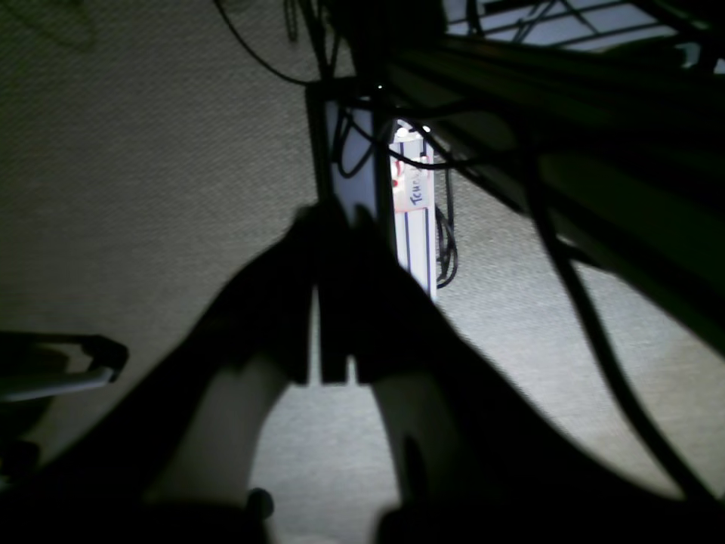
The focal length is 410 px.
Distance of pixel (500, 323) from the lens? Roughly 85.4 cm.
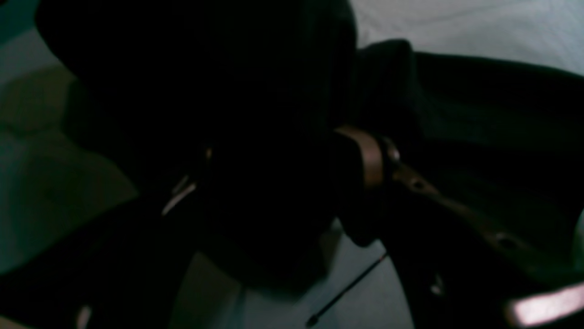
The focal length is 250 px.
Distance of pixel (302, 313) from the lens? Roughly 16.5 cm.
